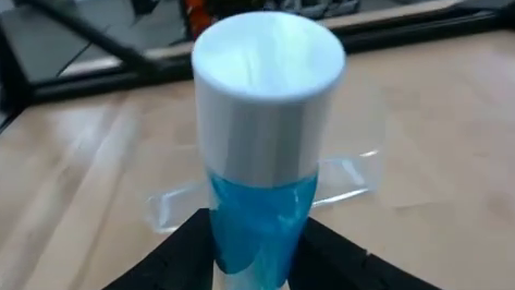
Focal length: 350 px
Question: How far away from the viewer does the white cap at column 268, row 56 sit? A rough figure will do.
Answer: 0.05 meters

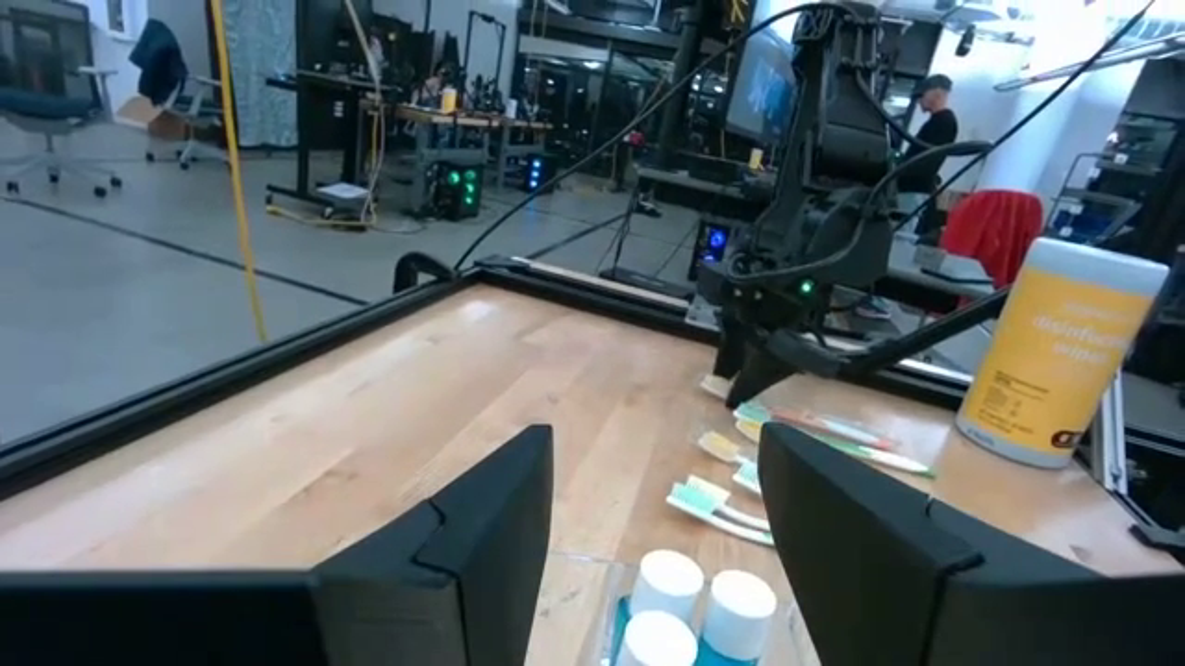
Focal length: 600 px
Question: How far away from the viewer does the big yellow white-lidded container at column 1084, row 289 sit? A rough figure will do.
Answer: 0.54 meters

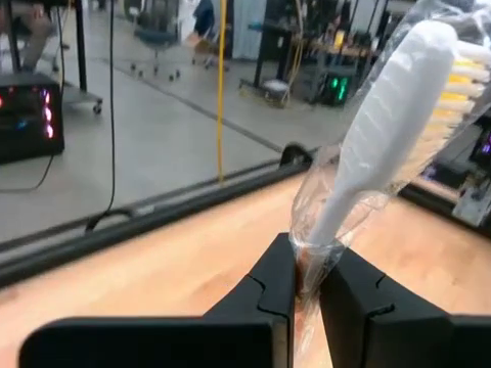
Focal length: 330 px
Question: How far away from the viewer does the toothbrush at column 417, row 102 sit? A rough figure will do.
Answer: 0.07 meters

